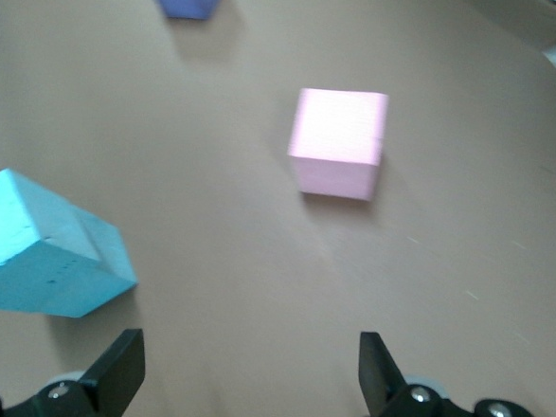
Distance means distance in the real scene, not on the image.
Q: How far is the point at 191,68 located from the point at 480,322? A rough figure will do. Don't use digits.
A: thirty-six centimetres
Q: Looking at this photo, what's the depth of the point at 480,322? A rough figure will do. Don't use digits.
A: twenty-six centimetres
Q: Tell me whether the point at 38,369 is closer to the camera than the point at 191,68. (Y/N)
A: Y
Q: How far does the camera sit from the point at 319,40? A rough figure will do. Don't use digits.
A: thirty-eight centimetres
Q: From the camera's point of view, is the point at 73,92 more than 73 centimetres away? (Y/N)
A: N
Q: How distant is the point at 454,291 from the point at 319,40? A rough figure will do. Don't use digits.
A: twenty-eight centimetres
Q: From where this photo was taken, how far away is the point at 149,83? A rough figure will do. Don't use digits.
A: forty centimetres
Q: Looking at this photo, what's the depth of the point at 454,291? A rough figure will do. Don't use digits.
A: twenty-seven centimetres
